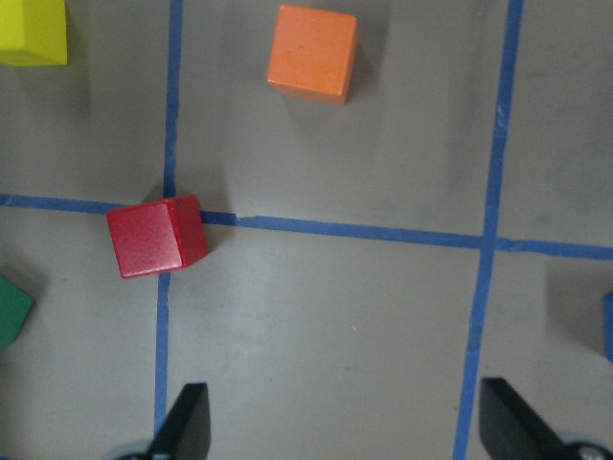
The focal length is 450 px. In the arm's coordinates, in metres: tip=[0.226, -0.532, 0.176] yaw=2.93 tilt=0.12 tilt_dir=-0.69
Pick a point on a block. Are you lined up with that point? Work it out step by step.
Block: at (316, 40)
Spot straight below the gripper: (351, 291)
Error right in the picture: about -0.017 m
Error up in the picture: about 0.168 m
Picture right, in the arm's axes = (cos(yaw), sin(yaw)) = (cos(2.93), sin(2.93)) = (-0.978, 0.210)
Picture up, in the arm's axes = (-sin(yaw), cos(yaw)) = (-0.210, -0.978)
Move = error right * picture right + error up * picture up = -0.017 * (-0.978, 0.210) + 0.168 * (-0.210, -0.978) = (-0.019, -0.168) m
New position = tip + move = (0.226, -0.532) + (-0.019, -0.168) = (0.207, -0.700) m
Distance to move = sqrt((-0.019)^2 + (-0.168)^2) = 0.169 m
Lined up (within 0.02 m)? 0.169 >= 0.02, so no
